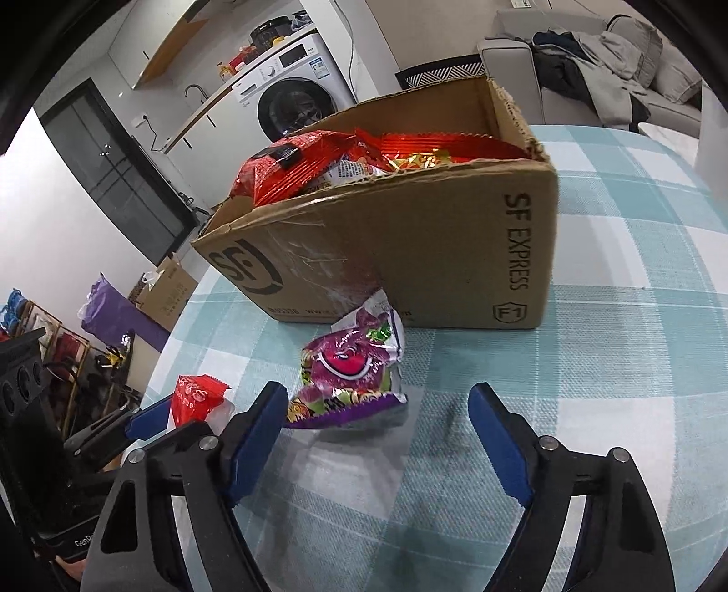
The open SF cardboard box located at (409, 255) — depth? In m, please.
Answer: about 0.121 m
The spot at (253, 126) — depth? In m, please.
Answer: about 1.513 m
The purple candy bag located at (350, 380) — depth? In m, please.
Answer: about 0.119 m
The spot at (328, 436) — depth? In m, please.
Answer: about 0.162 m
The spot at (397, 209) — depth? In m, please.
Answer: about 0.100 m
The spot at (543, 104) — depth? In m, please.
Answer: about 0.721 m
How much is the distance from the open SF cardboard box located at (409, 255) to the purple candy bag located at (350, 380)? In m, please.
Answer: about 0.060 m
